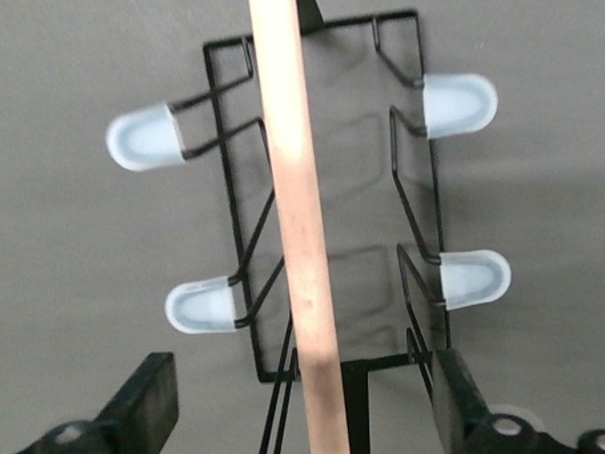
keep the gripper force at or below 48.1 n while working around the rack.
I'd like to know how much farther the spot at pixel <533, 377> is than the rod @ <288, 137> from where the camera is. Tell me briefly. About 20.4 cm further away.
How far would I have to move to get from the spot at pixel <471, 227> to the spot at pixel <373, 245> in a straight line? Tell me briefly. Just about 6.5 cm.
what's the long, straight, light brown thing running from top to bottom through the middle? it looks like a wooden stick or dowel.
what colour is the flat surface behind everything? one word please grey
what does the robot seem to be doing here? it seems to be handling or placing a wooden stick at a black wire rack with pale rubbery tips.
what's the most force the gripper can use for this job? the gripper can use up to 48.1 n.
